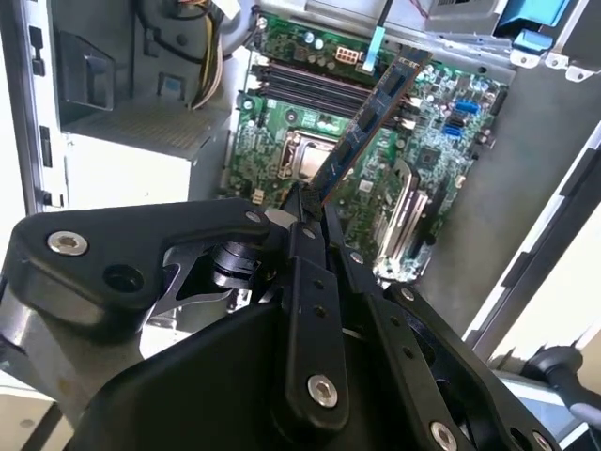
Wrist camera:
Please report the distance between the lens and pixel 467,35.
Close to 9.9 in.
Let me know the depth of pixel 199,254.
Its depth is about 3.8 in.
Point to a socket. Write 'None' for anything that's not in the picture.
306,151
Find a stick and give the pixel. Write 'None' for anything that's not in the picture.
370,121
